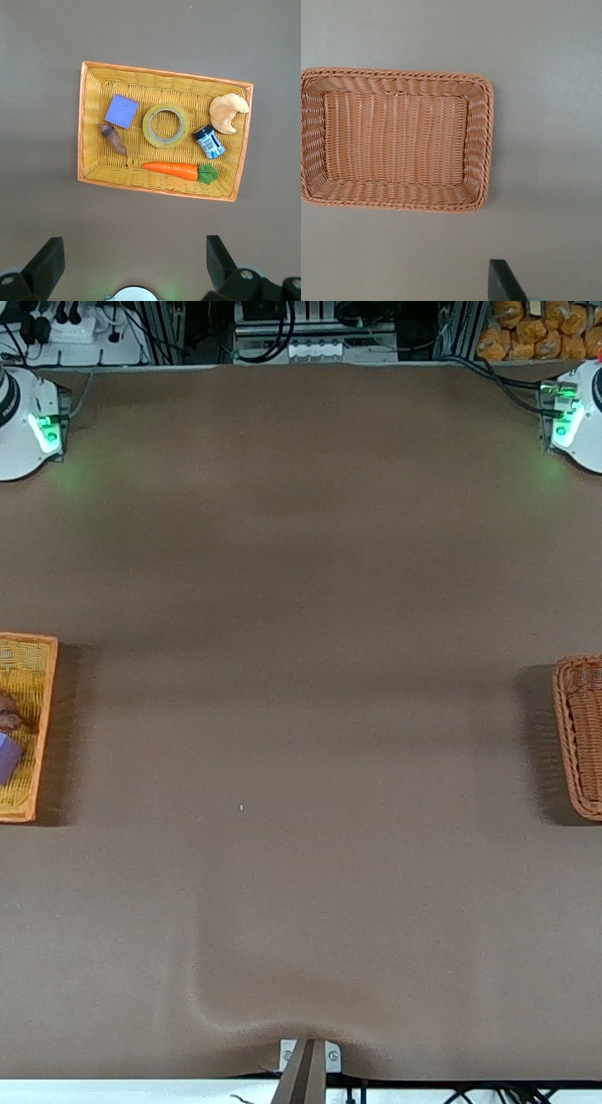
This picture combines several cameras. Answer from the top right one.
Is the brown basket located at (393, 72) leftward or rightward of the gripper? The answer is left.
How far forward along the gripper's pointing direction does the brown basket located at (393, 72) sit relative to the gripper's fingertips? 406 mm along the approach axis.
